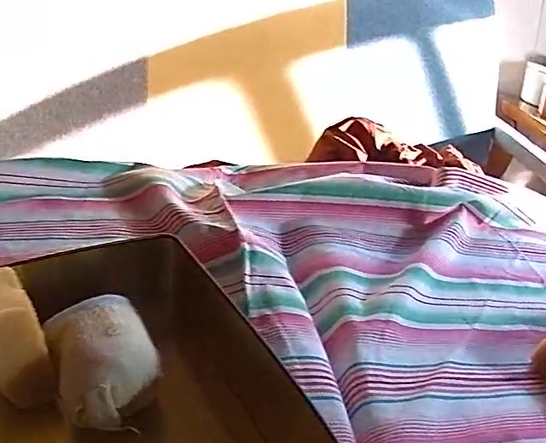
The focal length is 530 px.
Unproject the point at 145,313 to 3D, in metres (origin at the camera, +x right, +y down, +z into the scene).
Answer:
(-0.085, 0.061, 0.339)

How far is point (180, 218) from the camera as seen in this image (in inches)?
16.79

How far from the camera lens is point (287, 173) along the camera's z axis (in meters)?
0.62

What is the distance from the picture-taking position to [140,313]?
339 mm

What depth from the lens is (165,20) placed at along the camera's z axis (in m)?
0.94

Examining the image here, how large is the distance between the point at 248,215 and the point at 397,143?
406 mm

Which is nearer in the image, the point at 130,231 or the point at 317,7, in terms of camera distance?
the point at 130,231

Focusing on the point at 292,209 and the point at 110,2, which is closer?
the point at 292,209

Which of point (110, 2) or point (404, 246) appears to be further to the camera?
point (110, 2)

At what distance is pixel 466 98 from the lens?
1100 mm

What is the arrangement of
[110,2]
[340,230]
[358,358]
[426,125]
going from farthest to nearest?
[426,125] > [110,2] > [340,230] > [358,358]

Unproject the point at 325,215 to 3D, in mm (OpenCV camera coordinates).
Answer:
(50, -6, 501)

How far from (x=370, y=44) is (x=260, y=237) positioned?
73.5 cm

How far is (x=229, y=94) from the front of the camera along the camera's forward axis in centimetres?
99.2

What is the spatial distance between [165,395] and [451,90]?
1009mm

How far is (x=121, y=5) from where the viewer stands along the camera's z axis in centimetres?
91.6

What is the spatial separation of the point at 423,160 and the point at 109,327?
0.62 metres

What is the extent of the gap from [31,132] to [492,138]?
982 millimetres

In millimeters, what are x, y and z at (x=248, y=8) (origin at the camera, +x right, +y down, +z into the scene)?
(-25, -414, 958)

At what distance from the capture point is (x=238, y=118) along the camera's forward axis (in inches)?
39.73

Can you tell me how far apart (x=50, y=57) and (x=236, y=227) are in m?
0.71

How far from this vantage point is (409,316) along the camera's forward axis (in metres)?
0.38

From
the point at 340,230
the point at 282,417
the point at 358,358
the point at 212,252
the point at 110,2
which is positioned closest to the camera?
the point at 282,417
